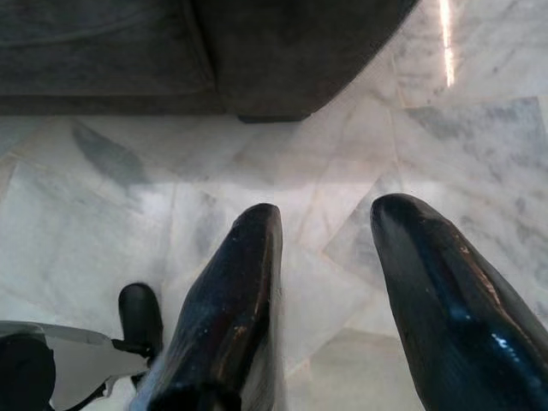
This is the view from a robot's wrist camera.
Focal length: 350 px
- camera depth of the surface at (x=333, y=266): 66.6 cm.
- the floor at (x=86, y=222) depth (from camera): 65.9 cm.
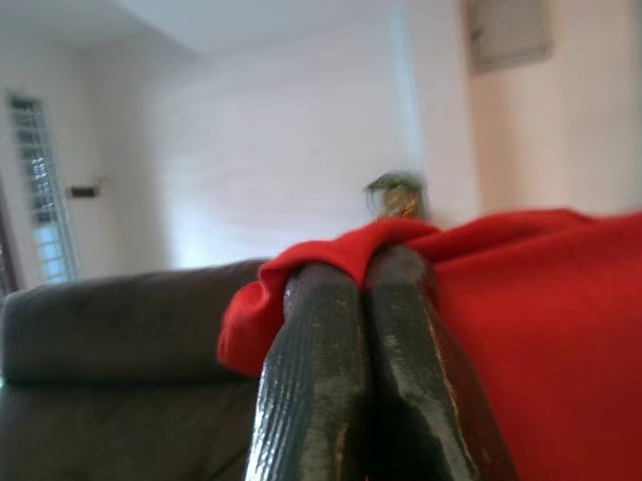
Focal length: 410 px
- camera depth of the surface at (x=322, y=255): 8.6 cm.
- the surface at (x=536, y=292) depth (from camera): 9.5 cm.
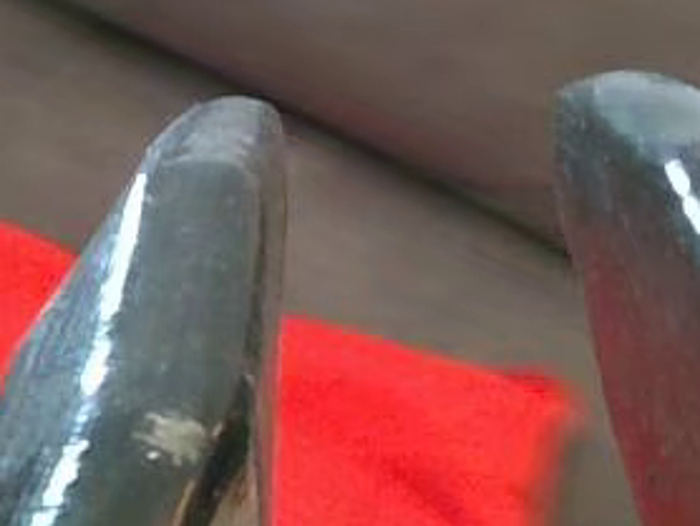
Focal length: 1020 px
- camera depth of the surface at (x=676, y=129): 8.0 cm.
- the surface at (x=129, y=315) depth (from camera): 6.1 cm.
